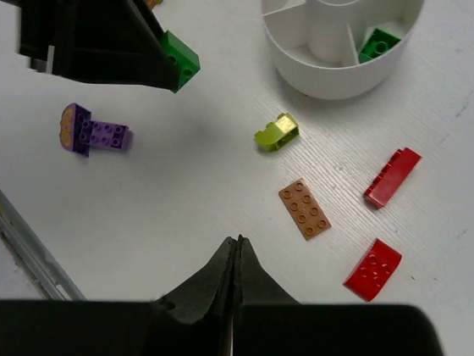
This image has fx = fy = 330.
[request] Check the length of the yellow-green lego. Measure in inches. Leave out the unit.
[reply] 1.8
